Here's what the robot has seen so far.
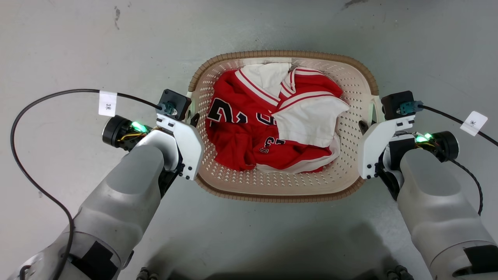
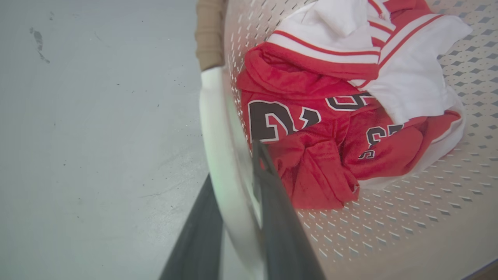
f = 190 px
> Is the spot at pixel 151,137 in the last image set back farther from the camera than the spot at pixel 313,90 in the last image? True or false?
true
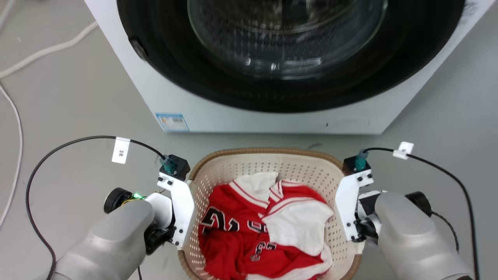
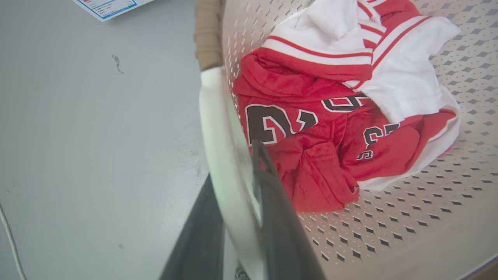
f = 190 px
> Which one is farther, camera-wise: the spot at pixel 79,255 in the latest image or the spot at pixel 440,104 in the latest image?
the spot at pixel 79,255 in the latest image
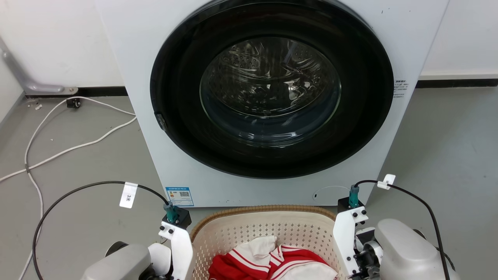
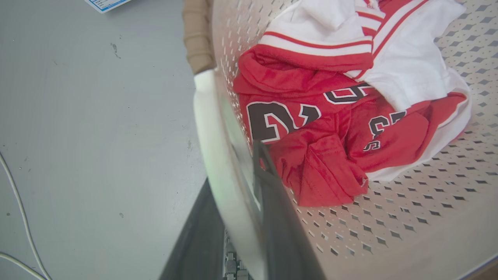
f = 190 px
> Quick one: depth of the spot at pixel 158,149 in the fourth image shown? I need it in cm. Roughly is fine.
around 40 centimetres
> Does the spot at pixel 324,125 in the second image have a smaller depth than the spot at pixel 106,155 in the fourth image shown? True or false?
true
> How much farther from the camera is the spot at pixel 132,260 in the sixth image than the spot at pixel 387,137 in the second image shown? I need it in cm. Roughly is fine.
29 centimetres
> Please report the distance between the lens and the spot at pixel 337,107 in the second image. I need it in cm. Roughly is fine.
around 21 centimetres
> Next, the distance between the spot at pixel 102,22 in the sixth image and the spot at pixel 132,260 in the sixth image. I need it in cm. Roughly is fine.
around 60 centimetres
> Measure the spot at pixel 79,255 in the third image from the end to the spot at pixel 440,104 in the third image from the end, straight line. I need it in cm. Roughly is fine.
around 72 centimetres
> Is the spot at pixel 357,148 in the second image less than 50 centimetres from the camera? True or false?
true
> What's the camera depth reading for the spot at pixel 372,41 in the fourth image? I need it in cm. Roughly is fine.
around 19 centimetres
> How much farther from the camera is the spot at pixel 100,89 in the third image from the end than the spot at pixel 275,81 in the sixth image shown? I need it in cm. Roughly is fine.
19 centimetres
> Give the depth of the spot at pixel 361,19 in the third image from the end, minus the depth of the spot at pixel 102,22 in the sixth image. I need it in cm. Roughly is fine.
-25 centimetres
